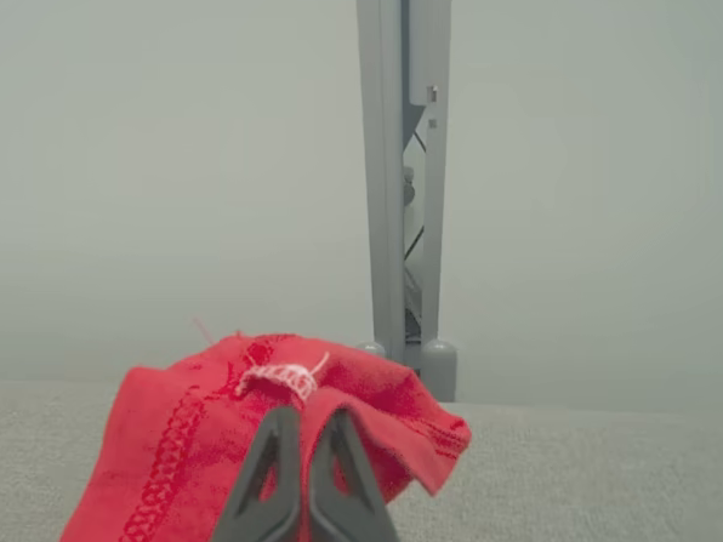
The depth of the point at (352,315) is 66 cm.
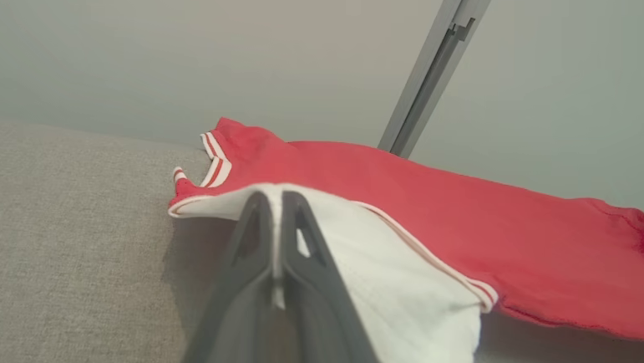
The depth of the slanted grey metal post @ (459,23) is 63 cm.
